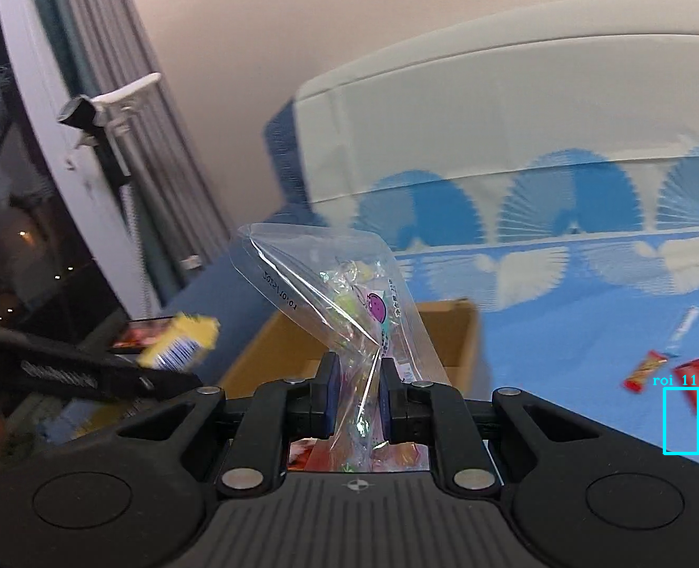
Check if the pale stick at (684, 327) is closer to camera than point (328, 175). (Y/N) Y
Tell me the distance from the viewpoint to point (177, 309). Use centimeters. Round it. 62
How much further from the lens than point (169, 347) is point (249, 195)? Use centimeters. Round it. 93
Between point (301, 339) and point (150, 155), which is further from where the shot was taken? point (150, 155)
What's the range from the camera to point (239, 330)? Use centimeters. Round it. 61
